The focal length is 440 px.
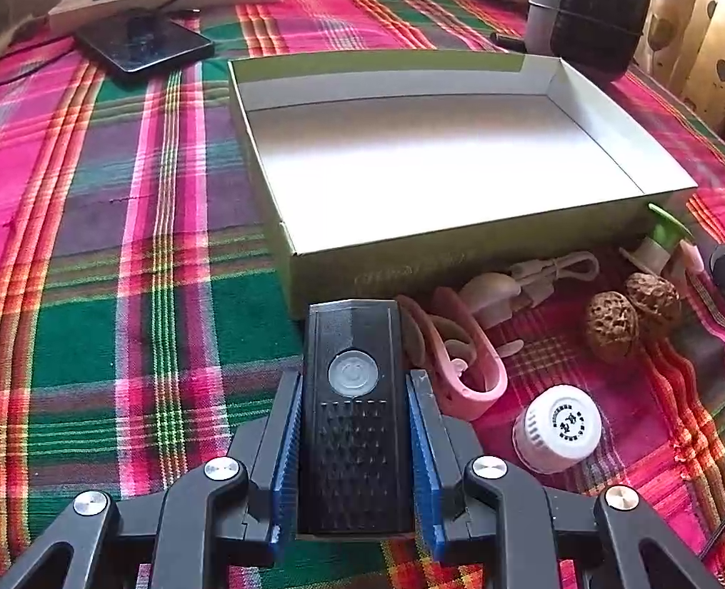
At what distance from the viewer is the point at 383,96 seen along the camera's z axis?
0.847 feet

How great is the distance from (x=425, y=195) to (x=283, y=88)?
10.6 centimetres

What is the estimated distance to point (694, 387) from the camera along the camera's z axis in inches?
6.35

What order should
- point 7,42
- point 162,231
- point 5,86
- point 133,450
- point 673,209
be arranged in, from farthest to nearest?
point 7,42
point 5,86
point 673,209
point 162,231
point 133,450

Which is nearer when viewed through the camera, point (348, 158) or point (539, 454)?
point (539, 454)

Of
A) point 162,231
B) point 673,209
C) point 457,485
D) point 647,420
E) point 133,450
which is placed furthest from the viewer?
point 673,209

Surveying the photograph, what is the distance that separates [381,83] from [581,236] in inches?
5.99

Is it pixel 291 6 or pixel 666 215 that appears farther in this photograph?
pixel 291 6

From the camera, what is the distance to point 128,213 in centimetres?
18.2

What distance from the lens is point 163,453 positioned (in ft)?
0.410

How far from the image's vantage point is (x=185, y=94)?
242mm

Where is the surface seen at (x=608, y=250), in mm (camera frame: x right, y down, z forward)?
(130, -22, 206)

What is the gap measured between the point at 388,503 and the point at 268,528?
3.5cm

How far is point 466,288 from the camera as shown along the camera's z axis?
15.7cm

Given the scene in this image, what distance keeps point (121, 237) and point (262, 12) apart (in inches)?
11.75

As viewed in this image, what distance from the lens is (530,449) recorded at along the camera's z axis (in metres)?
0.132

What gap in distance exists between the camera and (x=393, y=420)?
10.6 centimetres

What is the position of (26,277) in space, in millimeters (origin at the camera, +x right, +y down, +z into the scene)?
(-148, -6, 153)

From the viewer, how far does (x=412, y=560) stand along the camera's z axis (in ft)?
0.380

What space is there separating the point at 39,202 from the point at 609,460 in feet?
0.936

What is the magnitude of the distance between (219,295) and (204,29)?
287 mm

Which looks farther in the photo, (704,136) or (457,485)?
(704,136)

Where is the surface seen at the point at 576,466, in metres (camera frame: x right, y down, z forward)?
(0.077, 0.063, 0.138)
